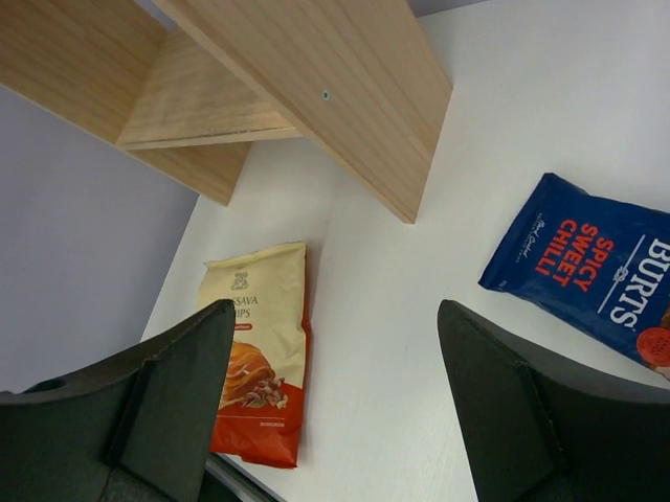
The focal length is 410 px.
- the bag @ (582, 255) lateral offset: 220 mm right.
